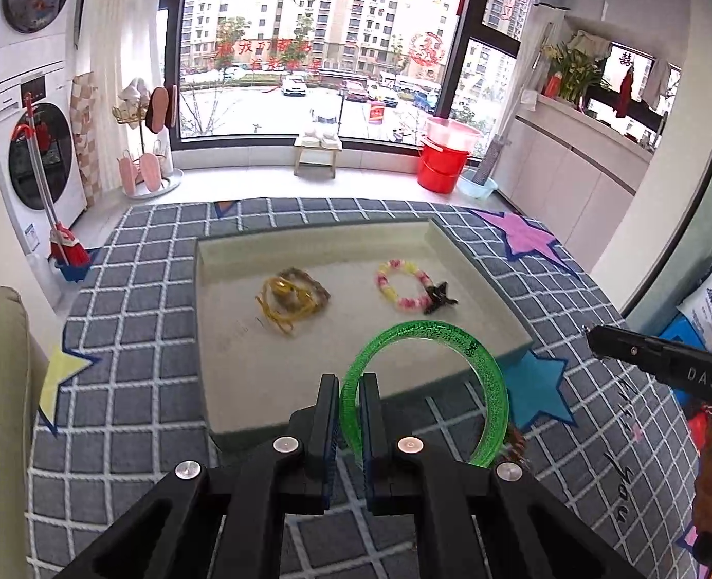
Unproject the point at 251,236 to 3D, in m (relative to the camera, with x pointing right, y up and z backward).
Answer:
(-0.110, 0.056, -0.317)

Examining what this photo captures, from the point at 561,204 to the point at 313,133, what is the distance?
5.011ft

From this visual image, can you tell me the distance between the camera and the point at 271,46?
1.412 metres

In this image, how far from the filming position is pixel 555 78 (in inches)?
56.80

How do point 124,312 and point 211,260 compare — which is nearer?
point 124,312

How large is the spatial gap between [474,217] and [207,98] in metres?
1.840

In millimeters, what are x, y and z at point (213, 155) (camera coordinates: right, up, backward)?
(-888, 847, -1718)

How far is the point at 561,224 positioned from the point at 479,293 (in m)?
1.664

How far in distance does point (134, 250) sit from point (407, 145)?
202.9cm

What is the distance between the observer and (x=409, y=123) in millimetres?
1938

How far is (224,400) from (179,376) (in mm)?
46

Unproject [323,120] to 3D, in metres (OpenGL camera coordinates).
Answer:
(-0.206, 1.092, -1.828)

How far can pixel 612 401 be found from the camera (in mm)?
262

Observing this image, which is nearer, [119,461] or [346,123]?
[119,461]

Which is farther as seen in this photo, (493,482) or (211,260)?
(211,260)

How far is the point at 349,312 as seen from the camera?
29.6 centimetres

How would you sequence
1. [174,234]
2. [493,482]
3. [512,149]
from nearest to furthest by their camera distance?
[493,482]
[174,234]
[512,149]

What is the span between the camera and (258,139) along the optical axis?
5.745 feet

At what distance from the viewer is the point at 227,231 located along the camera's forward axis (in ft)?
1.205

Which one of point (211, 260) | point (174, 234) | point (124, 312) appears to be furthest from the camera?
point (174, 234)

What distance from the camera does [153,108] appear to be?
1.122 m

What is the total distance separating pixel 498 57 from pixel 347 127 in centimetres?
122.0

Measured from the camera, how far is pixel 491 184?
2.025 meters
